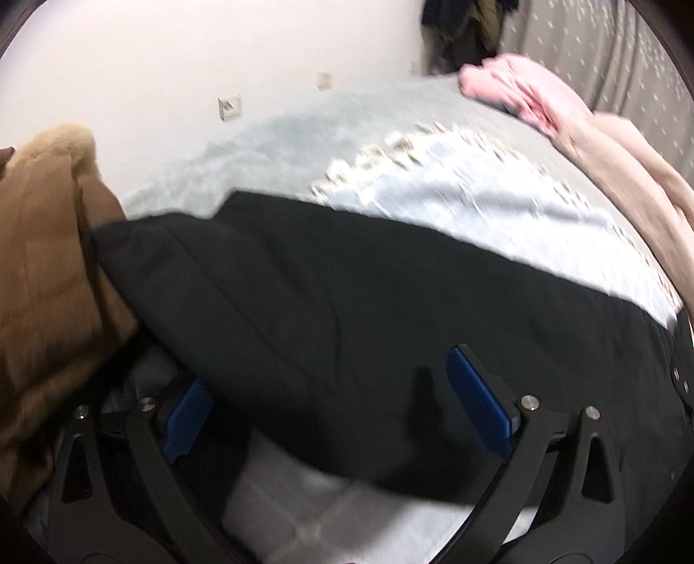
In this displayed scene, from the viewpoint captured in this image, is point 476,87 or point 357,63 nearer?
point 476,87

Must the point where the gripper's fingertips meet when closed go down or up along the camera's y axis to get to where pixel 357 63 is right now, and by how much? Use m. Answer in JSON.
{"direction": "up", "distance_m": 1.144}

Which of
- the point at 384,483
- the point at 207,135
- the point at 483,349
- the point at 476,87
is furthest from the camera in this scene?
the point at 207,135

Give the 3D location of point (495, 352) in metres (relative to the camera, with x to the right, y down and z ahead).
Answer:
(0.103, 0.049, 0.150)

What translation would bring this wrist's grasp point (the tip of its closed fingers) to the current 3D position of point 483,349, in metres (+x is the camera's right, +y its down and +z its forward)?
(0.093, 0.011, 0.021)

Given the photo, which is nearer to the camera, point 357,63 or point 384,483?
point 384,483

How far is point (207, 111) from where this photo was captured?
75.0cm

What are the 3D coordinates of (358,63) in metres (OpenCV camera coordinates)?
(0.095, -1.115, 1.045)

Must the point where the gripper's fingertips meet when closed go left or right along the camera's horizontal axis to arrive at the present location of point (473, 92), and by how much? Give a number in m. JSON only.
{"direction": "right", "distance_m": 0.350}

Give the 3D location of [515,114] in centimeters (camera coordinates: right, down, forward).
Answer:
(45.8, -43.1, 48.6)

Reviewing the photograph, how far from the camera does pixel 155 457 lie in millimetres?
40

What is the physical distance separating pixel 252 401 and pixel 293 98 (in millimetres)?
1226

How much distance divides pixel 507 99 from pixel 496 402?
76.0 cm

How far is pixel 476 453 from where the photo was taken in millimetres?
108

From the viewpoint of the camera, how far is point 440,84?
1.770 feet

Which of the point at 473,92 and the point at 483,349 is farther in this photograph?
the point at 473,92

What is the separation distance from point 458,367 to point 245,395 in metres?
0.092

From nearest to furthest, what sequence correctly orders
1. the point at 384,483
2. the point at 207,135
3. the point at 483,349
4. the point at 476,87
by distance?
1. the point at 384,483
2. the point at 483,349
3. the point at 476,87
4. the point at 207,135

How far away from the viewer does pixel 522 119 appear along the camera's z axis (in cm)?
47.6

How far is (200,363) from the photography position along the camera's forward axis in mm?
99

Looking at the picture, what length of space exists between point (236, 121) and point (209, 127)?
0.391 feet

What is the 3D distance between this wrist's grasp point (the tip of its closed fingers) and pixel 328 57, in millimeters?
1327

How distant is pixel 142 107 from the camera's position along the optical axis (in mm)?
556

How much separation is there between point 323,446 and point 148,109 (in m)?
1.022

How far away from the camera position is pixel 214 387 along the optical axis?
0.097 meters

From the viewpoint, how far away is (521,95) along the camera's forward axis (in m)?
0.462
